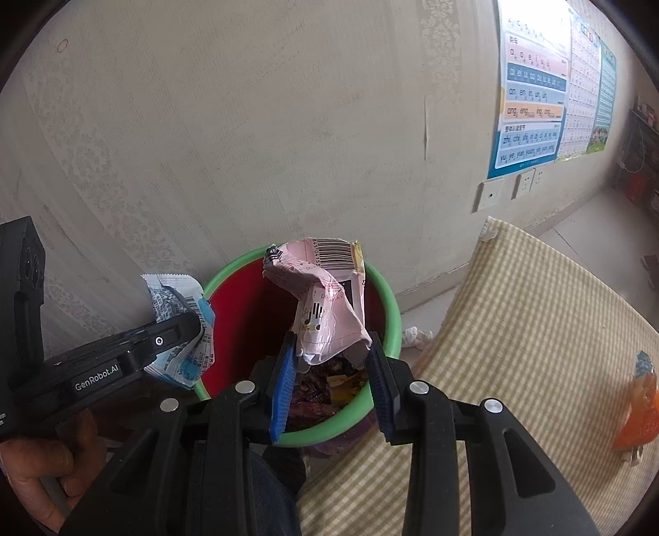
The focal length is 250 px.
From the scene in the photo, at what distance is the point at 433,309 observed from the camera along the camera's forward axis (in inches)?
29.63

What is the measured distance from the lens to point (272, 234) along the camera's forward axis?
401 millimetres

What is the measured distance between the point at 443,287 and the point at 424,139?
519 millimetres

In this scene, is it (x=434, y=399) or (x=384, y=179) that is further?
(x=384, y=179)

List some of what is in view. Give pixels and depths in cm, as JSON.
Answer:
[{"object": "checked mat", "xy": [514, 329], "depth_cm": 22.7}, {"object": "crumpled pink wrapper", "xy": [330, 304], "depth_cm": 10.9}]

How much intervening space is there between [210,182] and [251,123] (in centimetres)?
9.7

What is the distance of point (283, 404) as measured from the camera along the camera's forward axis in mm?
77

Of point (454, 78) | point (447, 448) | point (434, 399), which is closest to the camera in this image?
point (447, 448)

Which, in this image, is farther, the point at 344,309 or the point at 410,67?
the point at 410,67

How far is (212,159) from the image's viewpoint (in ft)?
0.900

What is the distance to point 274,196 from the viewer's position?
351mm

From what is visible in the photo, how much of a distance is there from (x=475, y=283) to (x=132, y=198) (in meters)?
0.466

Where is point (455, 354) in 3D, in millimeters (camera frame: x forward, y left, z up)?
(230, -129, -80)

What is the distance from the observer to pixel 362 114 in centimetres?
29.8

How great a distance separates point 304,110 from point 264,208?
0.156 m

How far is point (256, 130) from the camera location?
269mm

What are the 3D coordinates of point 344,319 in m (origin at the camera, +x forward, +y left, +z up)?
(0.107, -0.006, -0.018)

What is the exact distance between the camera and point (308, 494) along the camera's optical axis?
6.89 inches
